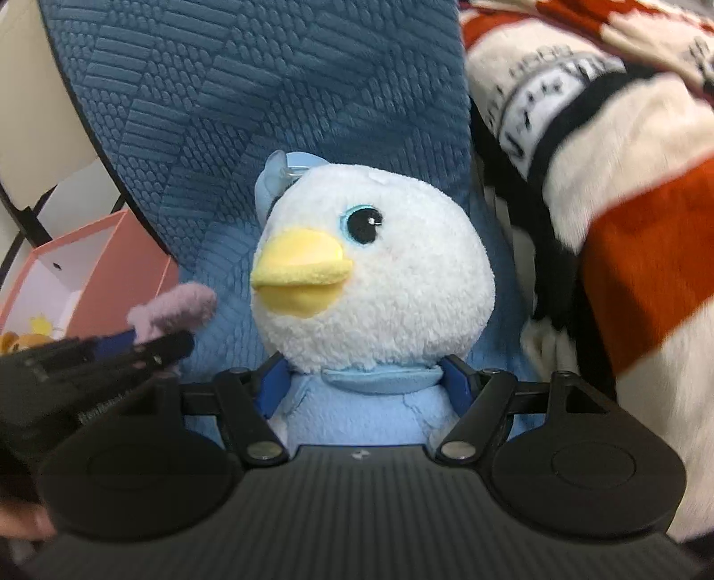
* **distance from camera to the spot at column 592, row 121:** 5.9 inches
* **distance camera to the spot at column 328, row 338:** 4.4 inches
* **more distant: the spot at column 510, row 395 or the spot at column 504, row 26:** the spot at column 504, row 26
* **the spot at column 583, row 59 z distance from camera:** 6.6 inches
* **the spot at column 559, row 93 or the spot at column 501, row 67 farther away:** the spot at column 501, row 67
